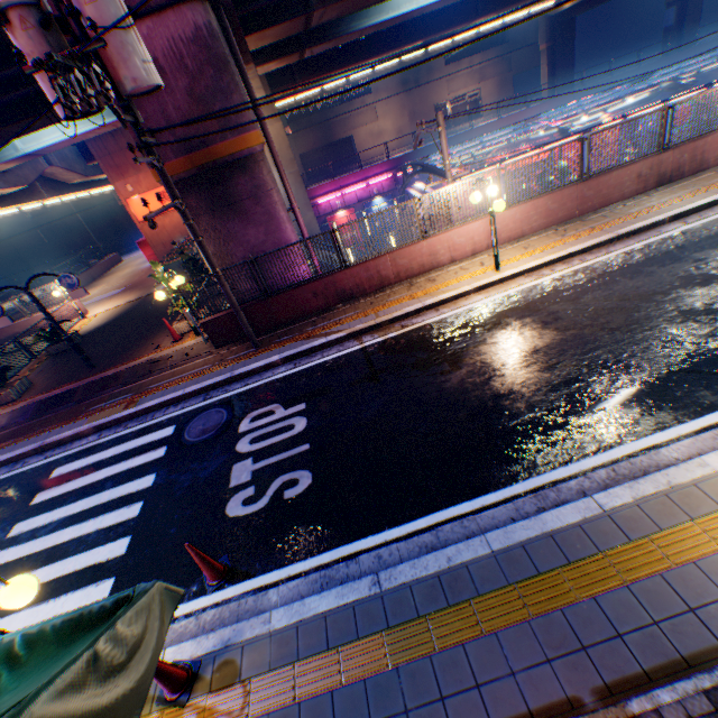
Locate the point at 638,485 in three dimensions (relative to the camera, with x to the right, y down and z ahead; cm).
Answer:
(334, 151, 429)

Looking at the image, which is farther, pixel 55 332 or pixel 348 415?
pixel 55 332

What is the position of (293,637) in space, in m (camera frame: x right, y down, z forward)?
(-0.74, 3.16, 4.07)

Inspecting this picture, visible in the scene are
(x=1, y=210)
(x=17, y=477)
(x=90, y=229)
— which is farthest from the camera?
(x=90, y=229)

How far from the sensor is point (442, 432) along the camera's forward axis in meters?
6.14

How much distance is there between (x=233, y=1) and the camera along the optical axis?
1166 centimetres

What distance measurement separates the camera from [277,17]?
39.4 feet

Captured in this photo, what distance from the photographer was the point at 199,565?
17.9 ft

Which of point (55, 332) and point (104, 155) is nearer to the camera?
point (55, 332)

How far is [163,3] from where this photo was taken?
27.6 ft

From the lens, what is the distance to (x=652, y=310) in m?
7.07

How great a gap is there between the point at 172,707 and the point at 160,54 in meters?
12.7

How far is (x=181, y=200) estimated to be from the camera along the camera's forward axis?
27.7ft

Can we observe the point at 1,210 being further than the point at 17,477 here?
Yes

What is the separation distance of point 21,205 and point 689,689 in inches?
1225

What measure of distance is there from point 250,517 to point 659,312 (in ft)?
27.7

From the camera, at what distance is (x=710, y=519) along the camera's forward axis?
12.4ft

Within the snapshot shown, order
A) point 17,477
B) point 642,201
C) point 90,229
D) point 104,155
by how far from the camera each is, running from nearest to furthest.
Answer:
point 17,477, point 642,201, point 104,155, point 90,229

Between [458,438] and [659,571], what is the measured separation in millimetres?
2842

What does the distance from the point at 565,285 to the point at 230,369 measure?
896 centimetres

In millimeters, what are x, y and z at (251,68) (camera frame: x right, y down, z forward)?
(-3684, -9971, 12344)

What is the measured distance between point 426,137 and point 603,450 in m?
53.7

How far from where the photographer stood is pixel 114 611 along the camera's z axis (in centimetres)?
194
